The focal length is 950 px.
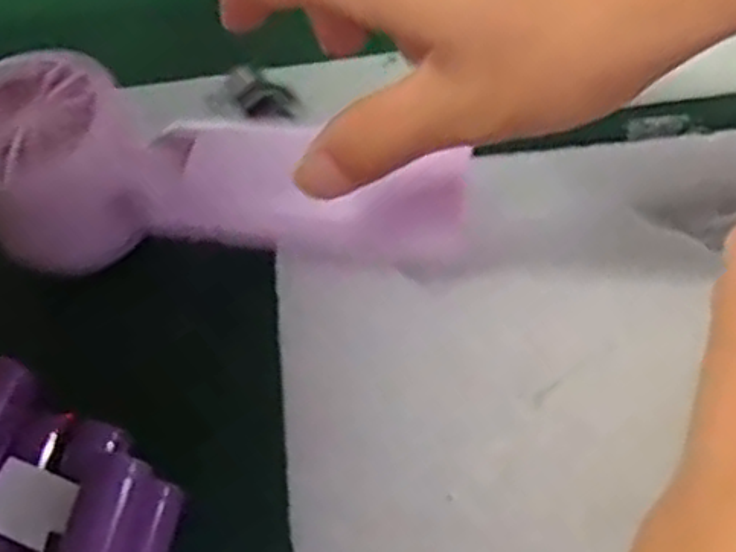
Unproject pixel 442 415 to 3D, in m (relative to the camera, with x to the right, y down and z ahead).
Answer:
(0.022, 0.042, 0.283)

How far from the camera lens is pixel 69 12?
1.625 feet

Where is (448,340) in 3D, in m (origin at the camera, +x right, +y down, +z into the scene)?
(0.025, 0.020, 0.293)

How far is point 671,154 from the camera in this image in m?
0.327

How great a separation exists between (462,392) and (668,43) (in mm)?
130

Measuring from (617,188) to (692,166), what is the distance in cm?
2.9

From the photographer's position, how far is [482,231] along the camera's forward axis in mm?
306

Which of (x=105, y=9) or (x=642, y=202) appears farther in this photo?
(x=105, y=9)

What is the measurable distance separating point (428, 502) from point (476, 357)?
4.7cm

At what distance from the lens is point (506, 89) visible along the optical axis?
211 mm

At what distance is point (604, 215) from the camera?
0.314m

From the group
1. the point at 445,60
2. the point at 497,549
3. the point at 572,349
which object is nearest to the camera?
the point at 445,60

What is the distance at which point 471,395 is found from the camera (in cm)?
28.7

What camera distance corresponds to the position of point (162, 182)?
0.305 m

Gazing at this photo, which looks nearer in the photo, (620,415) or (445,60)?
(445,60)

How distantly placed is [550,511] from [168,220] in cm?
14.7

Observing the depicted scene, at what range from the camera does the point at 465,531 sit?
268 millimetres

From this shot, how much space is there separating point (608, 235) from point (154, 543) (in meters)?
0.170

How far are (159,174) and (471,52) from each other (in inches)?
5.25

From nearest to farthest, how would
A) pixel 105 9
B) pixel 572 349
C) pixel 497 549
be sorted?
pixel 497 549, pixel 572 349, pixel 105 9

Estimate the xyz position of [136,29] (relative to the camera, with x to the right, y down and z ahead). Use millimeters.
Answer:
(-123, -130, 506)

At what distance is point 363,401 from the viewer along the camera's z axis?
0.937ft

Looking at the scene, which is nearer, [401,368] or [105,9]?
[401,368]
